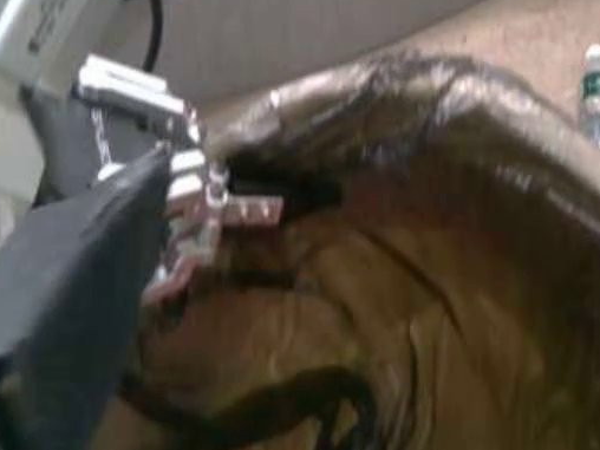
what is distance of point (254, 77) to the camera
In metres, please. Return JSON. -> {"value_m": 0.964}
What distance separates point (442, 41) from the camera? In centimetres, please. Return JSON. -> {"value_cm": 100.5}
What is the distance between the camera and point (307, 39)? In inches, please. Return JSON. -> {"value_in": 37.9}
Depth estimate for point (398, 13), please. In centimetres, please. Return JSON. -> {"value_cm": 100.0}
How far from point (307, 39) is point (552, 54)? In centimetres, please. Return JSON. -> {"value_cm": 42.1}
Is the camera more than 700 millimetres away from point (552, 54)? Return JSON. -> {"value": true}
